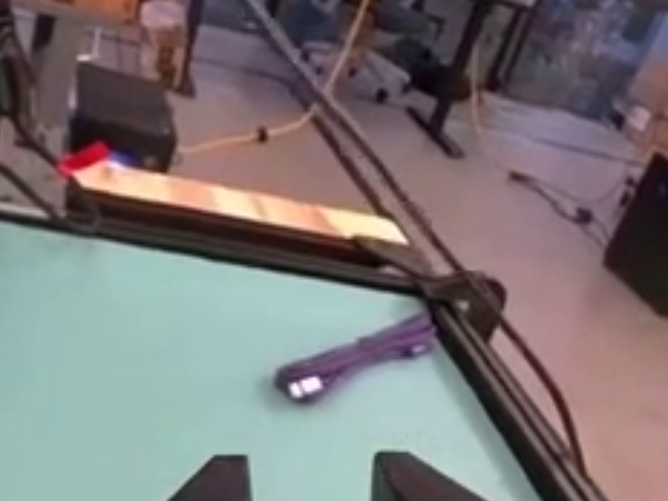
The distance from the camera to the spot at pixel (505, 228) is 387.4 cm.
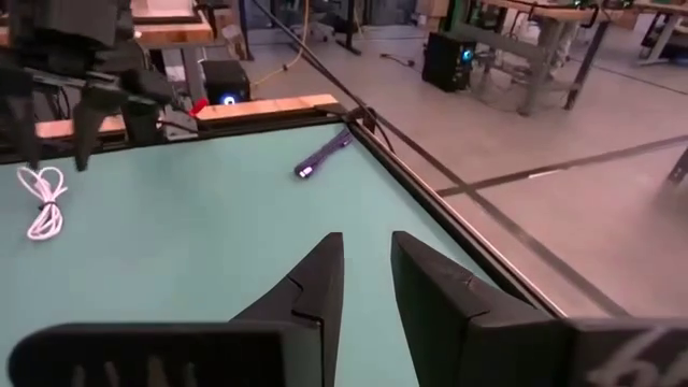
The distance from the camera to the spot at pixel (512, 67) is 341.8 cm.
